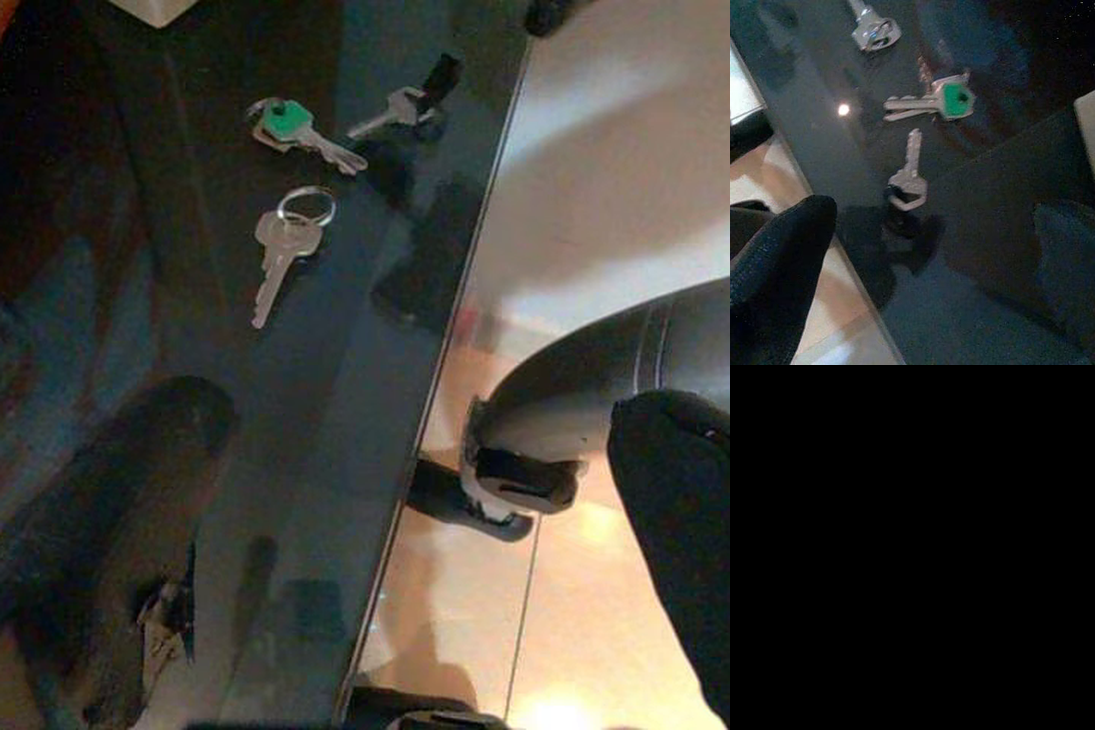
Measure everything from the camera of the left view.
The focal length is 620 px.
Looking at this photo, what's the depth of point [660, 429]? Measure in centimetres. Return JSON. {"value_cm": 9.0}
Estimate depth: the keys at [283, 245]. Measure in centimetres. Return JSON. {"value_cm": 25.9}
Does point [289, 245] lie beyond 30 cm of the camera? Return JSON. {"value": false}
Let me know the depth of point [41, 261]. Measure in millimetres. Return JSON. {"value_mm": 250}
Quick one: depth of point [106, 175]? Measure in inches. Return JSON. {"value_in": 10.5}
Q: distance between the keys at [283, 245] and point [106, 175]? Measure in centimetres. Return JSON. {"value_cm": 8.4}
